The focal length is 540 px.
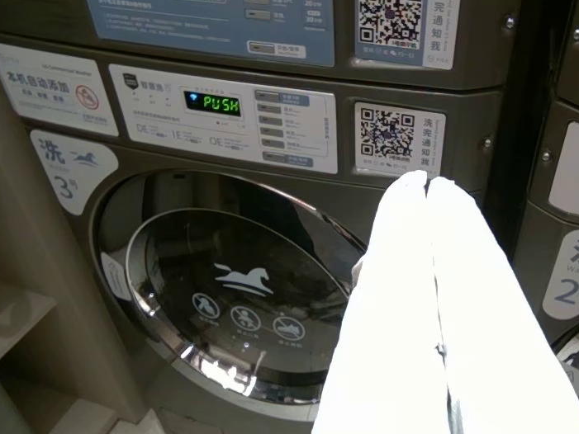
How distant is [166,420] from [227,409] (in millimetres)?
250

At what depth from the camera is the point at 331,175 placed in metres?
0.663

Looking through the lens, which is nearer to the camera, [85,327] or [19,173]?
[19,173]

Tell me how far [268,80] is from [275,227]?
8.76 inches

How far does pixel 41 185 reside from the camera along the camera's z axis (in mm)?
938

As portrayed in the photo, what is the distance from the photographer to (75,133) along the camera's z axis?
2.563 ft

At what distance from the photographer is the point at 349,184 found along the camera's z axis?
2.178 ft

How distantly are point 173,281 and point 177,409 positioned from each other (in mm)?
444

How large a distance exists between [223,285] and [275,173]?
0.278m

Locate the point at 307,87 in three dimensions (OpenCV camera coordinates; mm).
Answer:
(21, -142, 596)

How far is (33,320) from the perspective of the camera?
114.1 centimetres

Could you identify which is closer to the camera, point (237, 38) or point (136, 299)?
point (237, 38)

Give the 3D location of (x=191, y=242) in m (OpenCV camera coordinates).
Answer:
(-0.146, 0.040, 0.857)

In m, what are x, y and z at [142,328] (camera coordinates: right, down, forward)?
(-0.269, 0.210, 1.055)

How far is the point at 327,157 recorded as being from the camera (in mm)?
648

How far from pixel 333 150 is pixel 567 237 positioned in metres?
0.290

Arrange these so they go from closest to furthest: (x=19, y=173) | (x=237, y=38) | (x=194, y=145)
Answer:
1. (x=237, y=38)
2. (x=194, y=145)
3. (x=19, y=173)

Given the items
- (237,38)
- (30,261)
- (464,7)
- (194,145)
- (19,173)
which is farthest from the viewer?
(30,261)

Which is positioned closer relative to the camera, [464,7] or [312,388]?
[464,7]

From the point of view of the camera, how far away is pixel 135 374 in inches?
49.26

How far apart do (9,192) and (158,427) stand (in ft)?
2.396

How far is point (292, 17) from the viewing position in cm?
55.1

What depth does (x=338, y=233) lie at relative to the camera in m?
0.720
